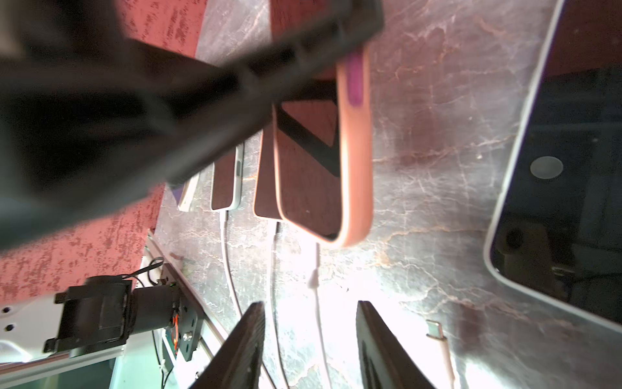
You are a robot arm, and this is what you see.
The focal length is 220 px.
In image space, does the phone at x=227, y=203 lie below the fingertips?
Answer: No.
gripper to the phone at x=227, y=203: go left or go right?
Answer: Left for the phone at x=227, y=203.
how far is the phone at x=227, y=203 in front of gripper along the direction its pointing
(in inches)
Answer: Roughly 8.1 in.
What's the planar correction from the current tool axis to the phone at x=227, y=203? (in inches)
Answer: It's 4.5 in to the left and 2.5 in down in the gripper's frame.
